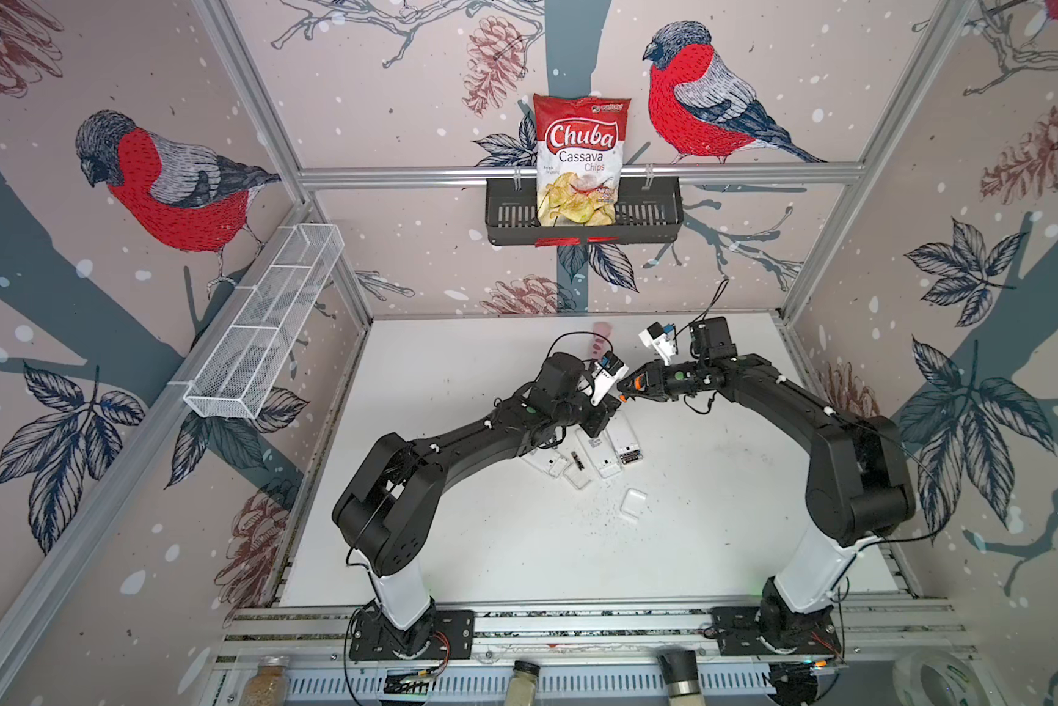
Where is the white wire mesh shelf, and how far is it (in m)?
(236, 373), 0.720 m
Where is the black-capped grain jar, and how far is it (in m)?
(675, 662), 0.681 m
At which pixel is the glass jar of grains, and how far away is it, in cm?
(264, 697), 65.8 cm
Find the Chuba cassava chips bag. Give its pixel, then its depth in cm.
(580, 143), 84.1 cm
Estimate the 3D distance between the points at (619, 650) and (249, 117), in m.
1.16
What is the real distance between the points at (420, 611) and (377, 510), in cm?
27.9
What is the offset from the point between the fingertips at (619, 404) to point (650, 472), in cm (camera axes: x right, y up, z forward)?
7.6, -15.1, 7.1
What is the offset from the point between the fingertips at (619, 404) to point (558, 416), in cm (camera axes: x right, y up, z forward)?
-12.1, -0.3, -13.9
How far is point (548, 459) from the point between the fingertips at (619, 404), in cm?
20.5
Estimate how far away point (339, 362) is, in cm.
118.7
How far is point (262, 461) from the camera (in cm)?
85.7
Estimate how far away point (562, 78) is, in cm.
84.2
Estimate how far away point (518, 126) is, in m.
0.91
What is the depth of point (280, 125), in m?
0.87
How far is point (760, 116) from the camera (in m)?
0.89
